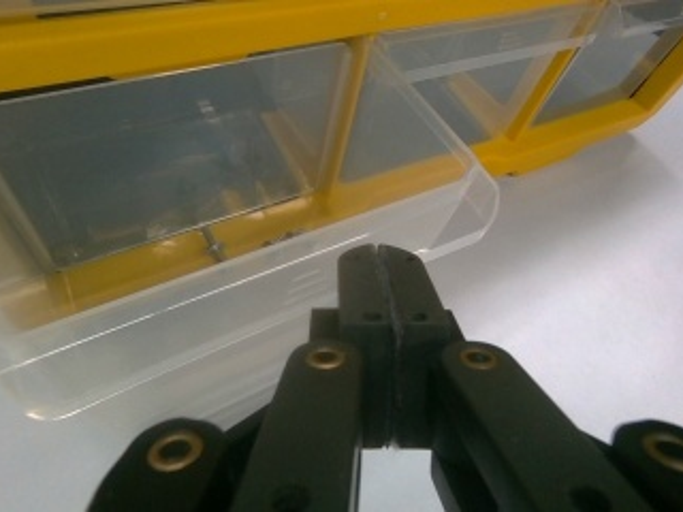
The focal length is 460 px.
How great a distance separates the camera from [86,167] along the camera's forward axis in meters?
0.137

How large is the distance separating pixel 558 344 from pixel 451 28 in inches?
6.02

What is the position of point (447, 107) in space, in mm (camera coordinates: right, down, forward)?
(49, -69, 217)

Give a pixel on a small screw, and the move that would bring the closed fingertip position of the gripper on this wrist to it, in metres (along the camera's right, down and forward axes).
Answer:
[214, 246], offset (-0.059, -0.011, 0.076)

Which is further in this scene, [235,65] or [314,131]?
[314,131]

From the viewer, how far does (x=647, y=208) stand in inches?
11.50

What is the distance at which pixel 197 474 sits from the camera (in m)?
0.053

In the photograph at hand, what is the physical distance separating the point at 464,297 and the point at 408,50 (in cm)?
12.1

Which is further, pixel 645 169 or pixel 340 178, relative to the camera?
pixel 645 169

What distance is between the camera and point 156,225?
175 mm

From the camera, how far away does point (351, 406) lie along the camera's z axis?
63 millimetres

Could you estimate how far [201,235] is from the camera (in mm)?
189

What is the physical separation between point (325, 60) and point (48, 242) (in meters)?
0.109

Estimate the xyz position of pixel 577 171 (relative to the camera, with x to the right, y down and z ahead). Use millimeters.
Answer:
(151, -54, 299)

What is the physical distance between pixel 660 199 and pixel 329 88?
250 mm

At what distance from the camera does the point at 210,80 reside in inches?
5.33

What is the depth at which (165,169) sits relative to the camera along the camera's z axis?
0.154m
